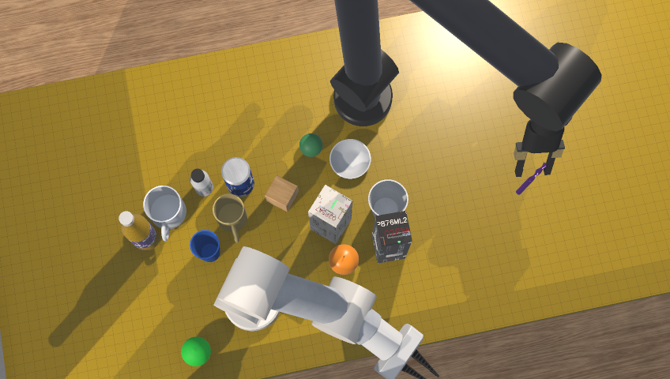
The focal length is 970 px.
camera range to the spot at [458, 336]	7.3 ft
3D distance between the box at [330, 214] and the ball at [196, 351]	1.4 ft
the box at [330, 214] z distance from camera	6.9 ft
depth reading for the bottle at [201, 182]	7.3 ft
